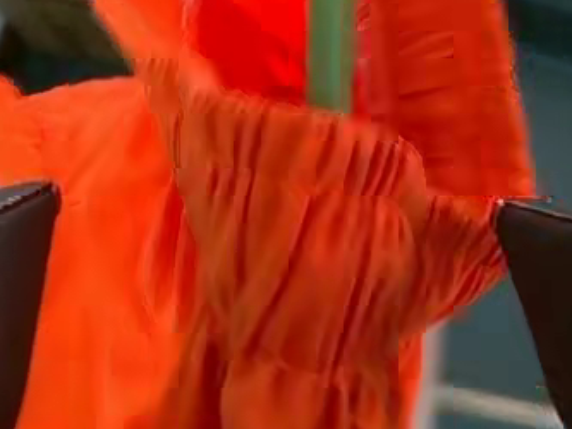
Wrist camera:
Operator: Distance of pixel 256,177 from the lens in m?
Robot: 0.091 m
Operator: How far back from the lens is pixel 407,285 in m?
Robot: 0.100 m
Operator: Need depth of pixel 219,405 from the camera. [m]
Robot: 0.104 m
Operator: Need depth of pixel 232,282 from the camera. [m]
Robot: 0.095 m
